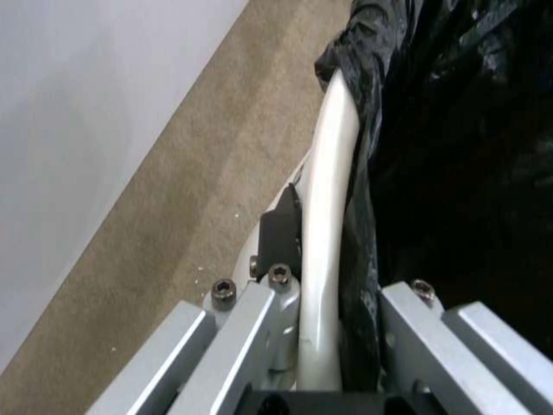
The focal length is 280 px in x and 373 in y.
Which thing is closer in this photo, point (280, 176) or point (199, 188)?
point (199, 188)

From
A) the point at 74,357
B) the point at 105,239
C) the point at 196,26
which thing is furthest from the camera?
the point at 196,26

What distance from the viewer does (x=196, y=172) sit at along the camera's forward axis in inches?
24.22

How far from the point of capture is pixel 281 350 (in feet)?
0.313

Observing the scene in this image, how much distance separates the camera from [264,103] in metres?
0.776

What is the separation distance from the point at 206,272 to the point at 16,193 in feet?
1.001

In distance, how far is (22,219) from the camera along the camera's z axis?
319mm

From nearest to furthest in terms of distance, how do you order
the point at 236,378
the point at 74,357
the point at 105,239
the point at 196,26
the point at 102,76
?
1. the point at 236,378
2. the point at 102,76
3. the point at 74,357
4. the point at 105,239
5. the point at 196,26

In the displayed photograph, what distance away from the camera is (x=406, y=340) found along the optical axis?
0.263 feet

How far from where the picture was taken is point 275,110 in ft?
2.559

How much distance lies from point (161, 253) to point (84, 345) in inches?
6.13

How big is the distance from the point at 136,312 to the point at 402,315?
488 millimetres

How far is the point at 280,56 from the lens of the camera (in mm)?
876

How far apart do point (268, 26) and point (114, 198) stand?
2.072ft

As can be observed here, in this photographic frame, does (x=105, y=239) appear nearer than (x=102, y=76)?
No

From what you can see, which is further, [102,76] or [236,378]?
[102,76]

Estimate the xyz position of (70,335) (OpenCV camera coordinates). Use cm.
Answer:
(-31.3, 14.7, 42.7)

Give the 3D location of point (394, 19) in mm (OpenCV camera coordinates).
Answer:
(47, -56, 113)

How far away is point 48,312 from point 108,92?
26.9 cm

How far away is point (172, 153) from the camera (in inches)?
23.90

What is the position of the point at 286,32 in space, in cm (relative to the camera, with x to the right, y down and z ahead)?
(3.1, -43.0, 93.0)

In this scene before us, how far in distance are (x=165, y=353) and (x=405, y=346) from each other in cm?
6.6

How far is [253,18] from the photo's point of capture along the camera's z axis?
2.909 feet
